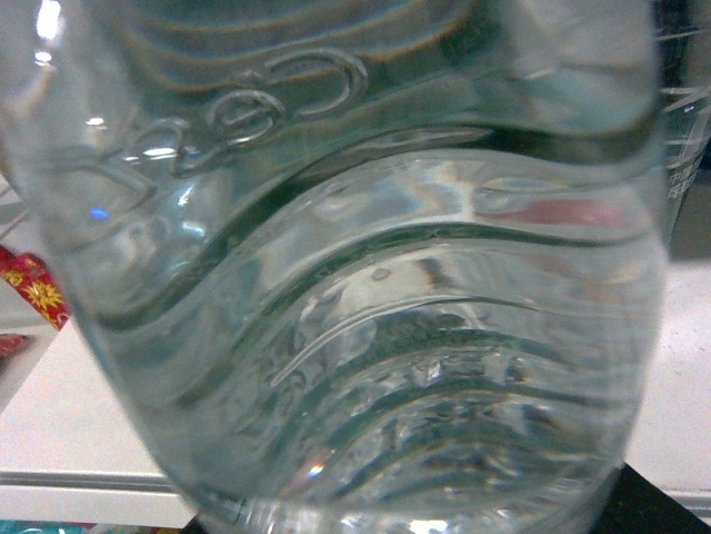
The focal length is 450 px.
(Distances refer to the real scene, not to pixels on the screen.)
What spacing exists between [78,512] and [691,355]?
1.201 feet

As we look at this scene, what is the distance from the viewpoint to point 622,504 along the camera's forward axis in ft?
0.219

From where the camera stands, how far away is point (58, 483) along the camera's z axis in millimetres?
267

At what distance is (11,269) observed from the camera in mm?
658

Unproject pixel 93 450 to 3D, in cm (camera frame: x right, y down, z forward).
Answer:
(-16.8, 10.8, 27.3)

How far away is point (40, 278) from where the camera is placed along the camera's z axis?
0.663m

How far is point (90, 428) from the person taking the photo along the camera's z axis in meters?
0.285

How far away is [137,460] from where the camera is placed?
261 millimetres

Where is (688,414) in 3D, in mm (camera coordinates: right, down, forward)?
(155, 66, 211)

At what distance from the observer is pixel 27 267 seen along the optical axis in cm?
65.3

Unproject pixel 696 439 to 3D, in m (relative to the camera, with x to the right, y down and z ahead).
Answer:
(0.152, 0.075, 0.202)

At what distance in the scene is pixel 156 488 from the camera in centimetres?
24.9

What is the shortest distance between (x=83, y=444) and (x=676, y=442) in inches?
13.04

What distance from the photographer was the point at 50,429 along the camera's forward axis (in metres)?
0.293
